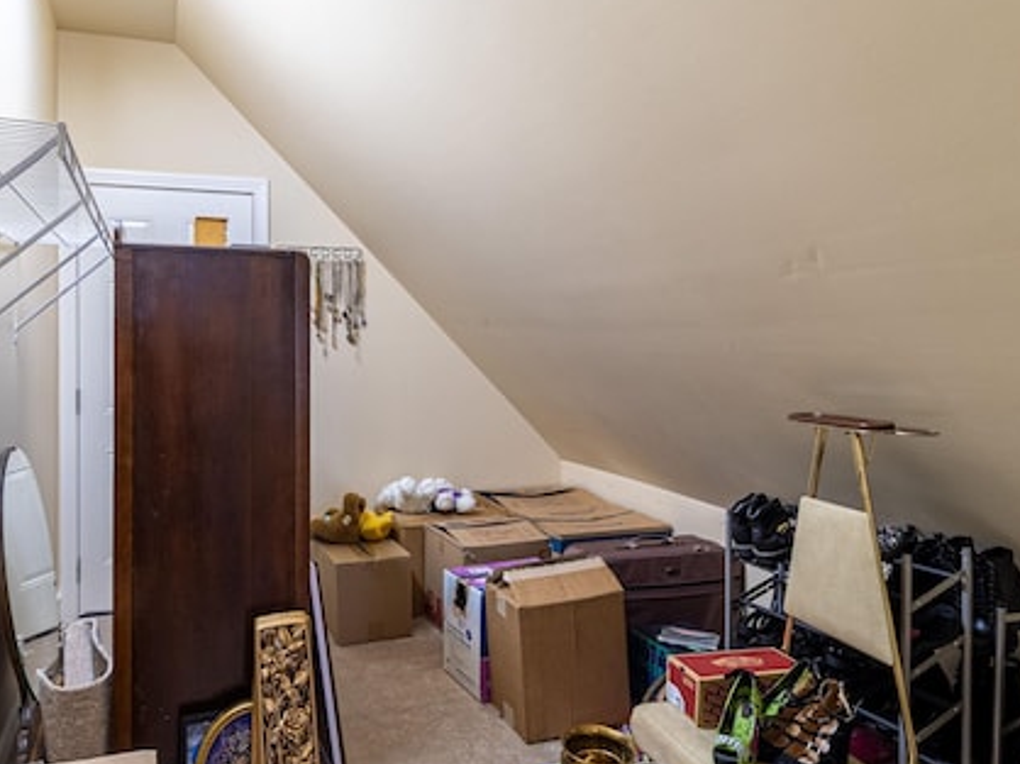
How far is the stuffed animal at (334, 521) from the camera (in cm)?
344.5
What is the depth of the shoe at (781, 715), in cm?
165.5
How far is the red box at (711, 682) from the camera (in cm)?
187.6
